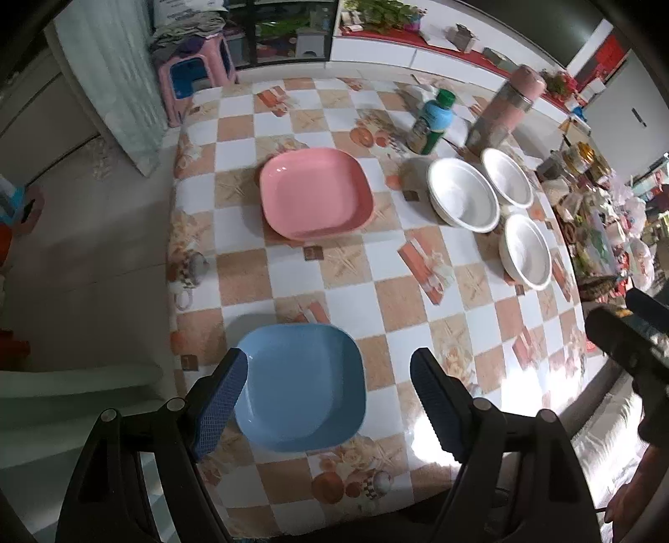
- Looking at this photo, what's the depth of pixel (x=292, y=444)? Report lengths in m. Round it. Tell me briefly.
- Relative to the camera, pixel (x=292, y=444) sits at a depth of 0.24 metres.
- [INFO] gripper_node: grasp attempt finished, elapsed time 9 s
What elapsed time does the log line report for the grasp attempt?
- 9 s
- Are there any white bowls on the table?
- Yes, there are.
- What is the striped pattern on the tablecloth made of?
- The tablecloth is checkered, not striped.
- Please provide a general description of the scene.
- The photo looks down on a table covered with a checkered cloth, on which dishes, bowls and bottles have been placed. Dark gripper fingers extend into view from the lower edge. Curtains, a stool and shelves holding assorted household items surround the table.
